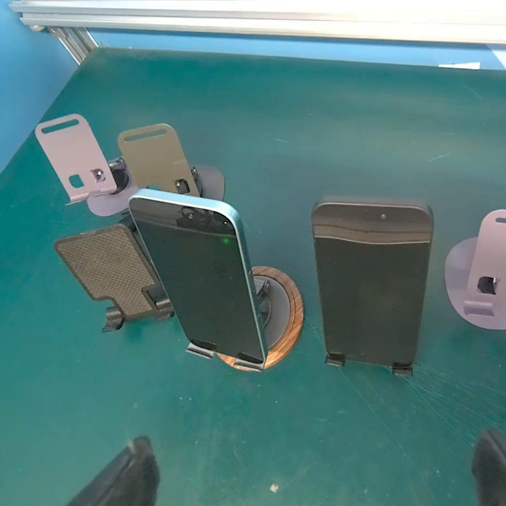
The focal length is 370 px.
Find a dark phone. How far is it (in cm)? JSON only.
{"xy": [372, 237], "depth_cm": 22.1}
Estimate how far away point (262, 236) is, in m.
0.393
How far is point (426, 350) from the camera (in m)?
0.315
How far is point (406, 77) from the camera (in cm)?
46.1
